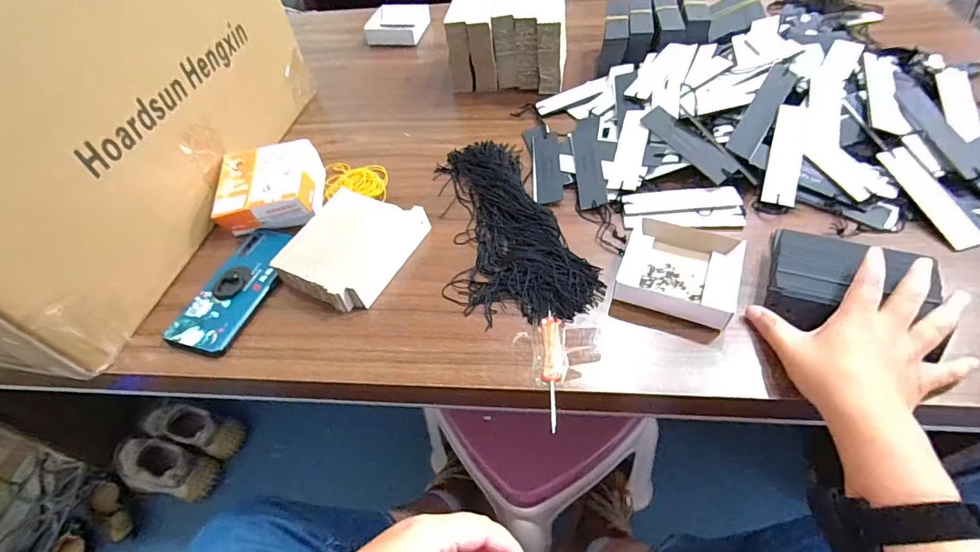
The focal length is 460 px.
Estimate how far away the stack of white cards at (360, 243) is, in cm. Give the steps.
Edge pixels: (419, 206), (337, 310)
Actual size parallel to the image plane ≈ 14.6 cm
Apparent size = √((419 − 337)² + (310 − 206)²) = 132 px
Distance = focal length × actual size ÷ apparent size = 460 × 14.6 ÷ 132 = 50.9 cm
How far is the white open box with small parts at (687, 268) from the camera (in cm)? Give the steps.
Edge pixels: (623, 252), (740, 287)
Actual size parallel to the image plane ≈ 12.1 cm
Apparent size = √((740 − 623)² + (287 − 252)²) = 122 px
Distance = focal length × actual size ÷ apparent size = 460 × 12.1 ÷ 122 = 45.6 cm
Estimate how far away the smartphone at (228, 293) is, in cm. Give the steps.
Edge pixels: (287, 232), (187, 348)
Actual size parallel to the image plane ≈ 16.5 cm
Apparent size = √((287 − 187)² + (348 − 232)²) = 153 px
Distance = focal length × actual size ÷ apparent size = 460 × 16.5 ÷ 153 = 49.6 cm
